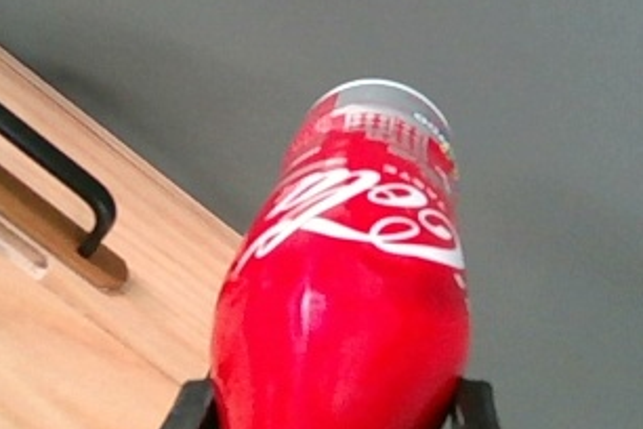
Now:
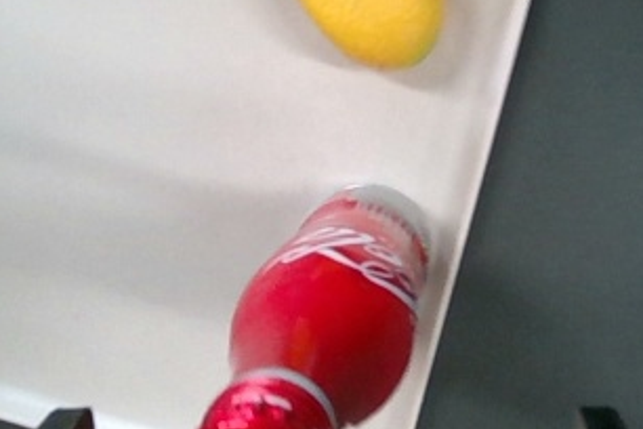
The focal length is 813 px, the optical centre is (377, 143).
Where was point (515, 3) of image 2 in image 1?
out of view
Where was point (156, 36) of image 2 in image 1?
out of view
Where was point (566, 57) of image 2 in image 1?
out of view
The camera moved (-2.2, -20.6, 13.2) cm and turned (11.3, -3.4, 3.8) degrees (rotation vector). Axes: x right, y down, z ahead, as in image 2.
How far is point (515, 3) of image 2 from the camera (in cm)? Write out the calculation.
Same point in image 1: out of view, so can't triangulate
Estimated depth ≈ 32.0 cm
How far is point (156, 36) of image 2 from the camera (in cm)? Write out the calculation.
Same point in image 1: out of view, so can't triangulate
Estimated depth ≈ 33.9 cm
